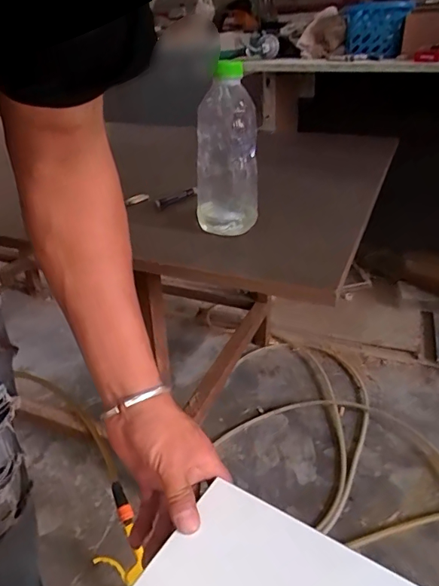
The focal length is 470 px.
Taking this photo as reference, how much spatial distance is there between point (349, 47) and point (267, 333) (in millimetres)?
833

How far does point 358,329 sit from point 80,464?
980 mm

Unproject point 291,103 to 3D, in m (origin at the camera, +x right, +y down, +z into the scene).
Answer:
(0.218, -0.576, 1.418)

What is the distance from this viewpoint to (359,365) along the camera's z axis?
138.5 centimetres

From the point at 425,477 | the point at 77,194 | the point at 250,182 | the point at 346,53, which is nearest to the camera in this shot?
the point at 77,194

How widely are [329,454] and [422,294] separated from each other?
0.712 meters

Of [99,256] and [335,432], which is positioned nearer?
[99,256]

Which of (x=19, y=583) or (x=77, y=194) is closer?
(x=77, y=194)

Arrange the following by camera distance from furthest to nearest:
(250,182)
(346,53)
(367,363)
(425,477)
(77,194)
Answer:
1. (367,363)
2. (346,53)
3. (425,477)
4. (250,182)
5. (77,194)

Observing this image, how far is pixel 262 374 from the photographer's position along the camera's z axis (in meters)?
1.378

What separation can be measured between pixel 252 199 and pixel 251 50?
29.30 inches

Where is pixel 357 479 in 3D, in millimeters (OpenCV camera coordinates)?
(311, 420, 1060)

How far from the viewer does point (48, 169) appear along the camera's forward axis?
403mm

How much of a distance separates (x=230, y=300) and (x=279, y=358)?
0.231 meters

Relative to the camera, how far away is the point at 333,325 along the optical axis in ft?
5.112

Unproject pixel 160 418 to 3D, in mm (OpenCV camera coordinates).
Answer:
(-51, 108, 402)

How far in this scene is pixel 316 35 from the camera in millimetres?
1196

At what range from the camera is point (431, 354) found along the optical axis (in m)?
1.342

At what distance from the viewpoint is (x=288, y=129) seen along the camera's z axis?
4.767ft

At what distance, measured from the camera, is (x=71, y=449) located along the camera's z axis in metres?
1.129

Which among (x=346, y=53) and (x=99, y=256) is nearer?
(x=99, y=256)

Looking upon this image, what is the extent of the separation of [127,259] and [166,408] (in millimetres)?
145

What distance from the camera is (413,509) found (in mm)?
994
